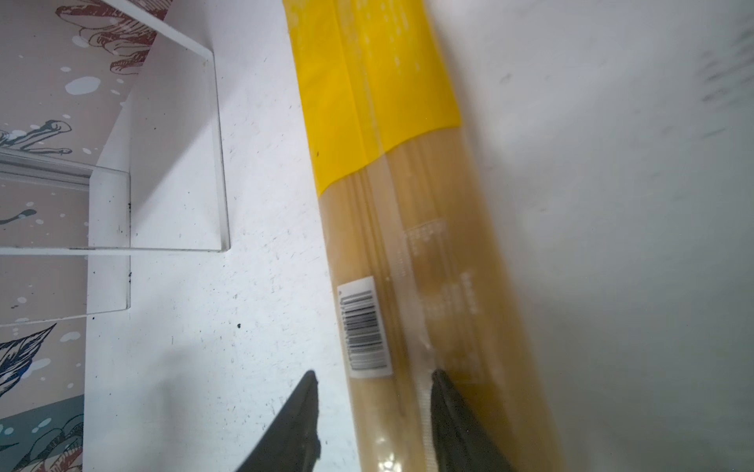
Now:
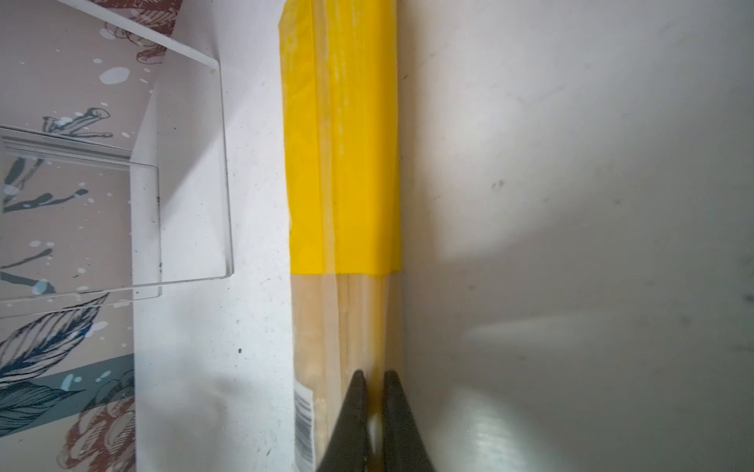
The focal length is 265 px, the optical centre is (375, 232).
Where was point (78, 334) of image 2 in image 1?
[12, 375]
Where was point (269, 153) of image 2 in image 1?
[273, 119]
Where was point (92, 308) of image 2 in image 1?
[32, 343]
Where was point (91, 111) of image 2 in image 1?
[50, 124]
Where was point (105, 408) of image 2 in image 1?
[42, 466]
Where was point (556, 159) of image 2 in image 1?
[550, 43]
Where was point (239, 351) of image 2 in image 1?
[238, 326]
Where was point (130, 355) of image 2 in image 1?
[78, 397]
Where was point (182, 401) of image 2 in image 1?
[156, 417]
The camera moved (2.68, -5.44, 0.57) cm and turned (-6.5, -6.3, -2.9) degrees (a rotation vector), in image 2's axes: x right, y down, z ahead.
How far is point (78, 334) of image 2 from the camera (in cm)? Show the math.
In image 1: (12, 375)
Lens distortion: small, but non-square pixels can throw off triangulation
Depth by eye ~ 57.5 cm
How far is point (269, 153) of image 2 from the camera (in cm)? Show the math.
In image 1: (273, 119)
Lens distortion: small
Without the rotation = (273, 119) rotated by (6.5, 6.3, 2.9) degrees = (307, 82)
Shift in y = 82 - 153 = -71 px
Pixels from centre = 82 - 232 = -150 px
Depth = (focal length * move down - pixels from centre * move ahead) / shift = (265 * (-5.44) - (-150) * 0.57) / (-71) = (-1441.6 - (-85.5)) / (-71) = -1356.1 / (-71) = 19.1 cm
